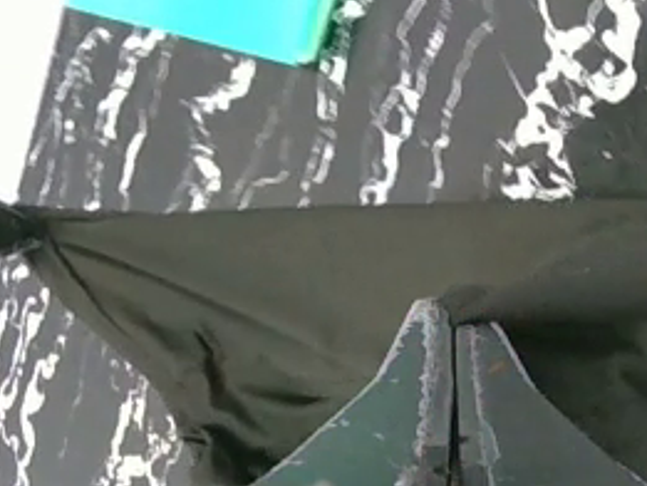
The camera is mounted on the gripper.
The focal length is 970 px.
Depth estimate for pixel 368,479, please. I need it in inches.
3.3 in.
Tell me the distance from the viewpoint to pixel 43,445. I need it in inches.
32.0 in.
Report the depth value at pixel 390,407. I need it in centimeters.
10.2 cm.
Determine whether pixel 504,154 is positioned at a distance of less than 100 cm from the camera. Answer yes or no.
Yes.
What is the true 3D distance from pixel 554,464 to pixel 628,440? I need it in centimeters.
37.1 cm.
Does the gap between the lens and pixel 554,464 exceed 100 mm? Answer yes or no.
No.
